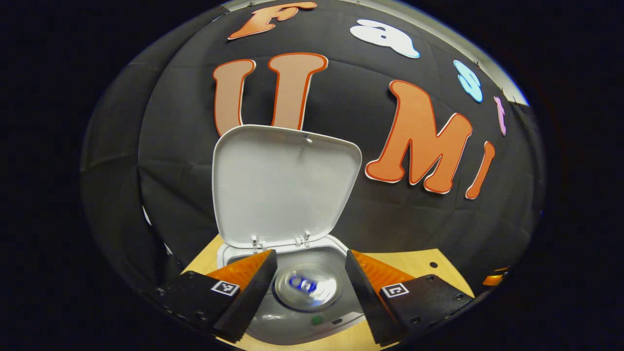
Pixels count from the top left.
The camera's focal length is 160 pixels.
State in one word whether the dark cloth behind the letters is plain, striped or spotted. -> Plain
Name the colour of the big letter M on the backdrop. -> Orange with a white edge
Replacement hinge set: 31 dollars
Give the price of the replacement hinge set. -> 31 dollars
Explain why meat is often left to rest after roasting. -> Resting helps the meat hold on to its juices when it is cut.
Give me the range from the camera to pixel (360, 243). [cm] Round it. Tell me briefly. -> I'd say 52 centimetres.
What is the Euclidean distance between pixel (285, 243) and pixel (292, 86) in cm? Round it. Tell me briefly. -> 36 centimetres
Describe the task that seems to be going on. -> The gripper seems to be putting something into an open container or taking it out.
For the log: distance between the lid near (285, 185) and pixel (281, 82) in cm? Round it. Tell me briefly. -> That's roughly 27 centimetres.
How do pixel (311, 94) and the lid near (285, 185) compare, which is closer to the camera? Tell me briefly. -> The lid near (285, 185) is in front.
